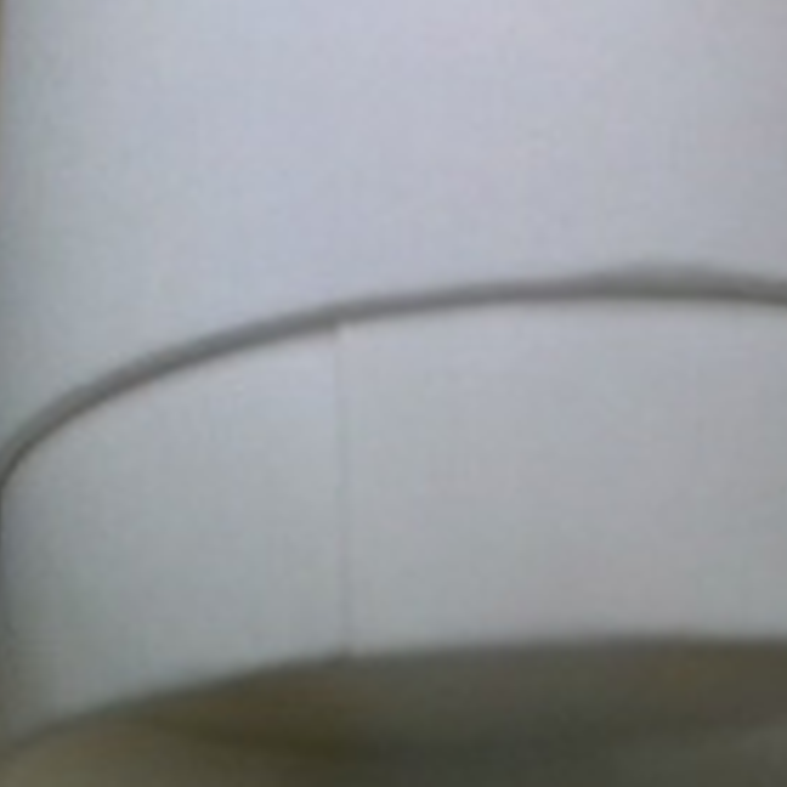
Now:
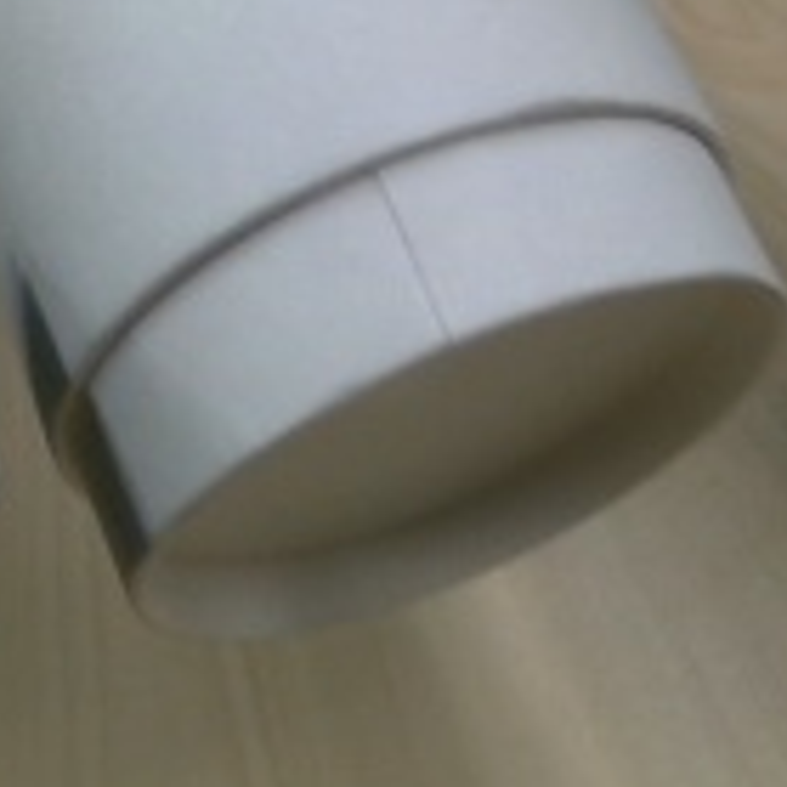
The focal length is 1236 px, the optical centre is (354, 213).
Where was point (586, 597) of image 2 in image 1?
hidden
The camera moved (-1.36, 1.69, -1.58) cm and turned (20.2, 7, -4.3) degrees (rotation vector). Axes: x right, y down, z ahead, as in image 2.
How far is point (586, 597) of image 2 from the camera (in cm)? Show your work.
Match in image 1: hidden, so can't triangulate
Depth by eye ≈ 19.9 cm
